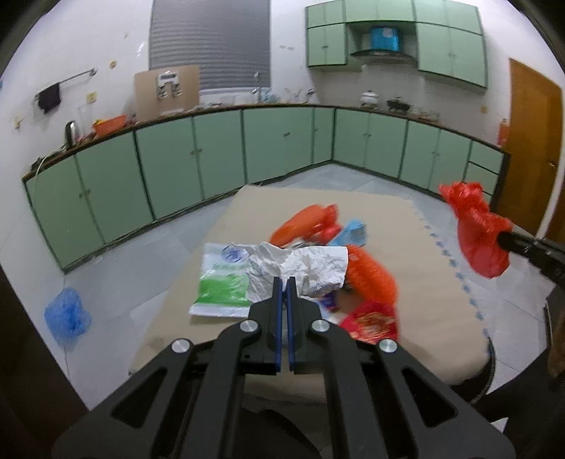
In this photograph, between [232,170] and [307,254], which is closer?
[307,254]

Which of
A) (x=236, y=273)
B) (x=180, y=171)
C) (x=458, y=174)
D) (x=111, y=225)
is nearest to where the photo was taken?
(x=236, y=273)

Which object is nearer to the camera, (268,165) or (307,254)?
(307,254)

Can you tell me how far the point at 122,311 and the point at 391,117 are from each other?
111.24 inches

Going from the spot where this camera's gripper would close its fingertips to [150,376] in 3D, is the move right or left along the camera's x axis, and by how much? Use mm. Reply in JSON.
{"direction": "left", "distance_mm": 44}

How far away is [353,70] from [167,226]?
3.021m

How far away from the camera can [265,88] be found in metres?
2.180

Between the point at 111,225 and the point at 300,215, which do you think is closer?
the point at 300,215

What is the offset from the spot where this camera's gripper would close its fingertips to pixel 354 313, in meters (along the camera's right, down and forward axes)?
(0.101, 0.083, 0.157)

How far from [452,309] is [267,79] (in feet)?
8.976

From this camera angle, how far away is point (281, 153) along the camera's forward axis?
2.083 metres

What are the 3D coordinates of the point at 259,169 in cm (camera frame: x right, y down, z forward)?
(-22.8, -58.4, 197.6)

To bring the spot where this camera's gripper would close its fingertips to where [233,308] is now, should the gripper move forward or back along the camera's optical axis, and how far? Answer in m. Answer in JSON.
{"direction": "forward", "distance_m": 0.176}

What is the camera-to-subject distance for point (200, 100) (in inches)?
62.93

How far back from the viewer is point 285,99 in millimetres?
2436

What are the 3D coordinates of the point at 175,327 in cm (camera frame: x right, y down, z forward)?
(-17.2, 15.2, 29.0)

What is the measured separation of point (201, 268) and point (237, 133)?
153.9cm

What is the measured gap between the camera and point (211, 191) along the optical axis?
172.3 centimetres

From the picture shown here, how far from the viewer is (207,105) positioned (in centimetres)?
151.7

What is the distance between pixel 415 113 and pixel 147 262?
281.7 centimetres

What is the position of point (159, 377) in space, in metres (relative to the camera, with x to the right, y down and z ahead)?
(-0.043, 0.050, 0.053)

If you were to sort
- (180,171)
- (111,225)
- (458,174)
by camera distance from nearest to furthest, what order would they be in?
(111,225), (180,171), (458,174)

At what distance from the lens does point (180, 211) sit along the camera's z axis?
5.241 feet

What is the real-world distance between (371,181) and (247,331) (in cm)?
246.2

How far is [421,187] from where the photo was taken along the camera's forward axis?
203.2 centimetres

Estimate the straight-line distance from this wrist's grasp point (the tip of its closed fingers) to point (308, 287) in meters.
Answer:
0.019

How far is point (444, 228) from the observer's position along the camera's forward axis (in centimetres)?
144.7
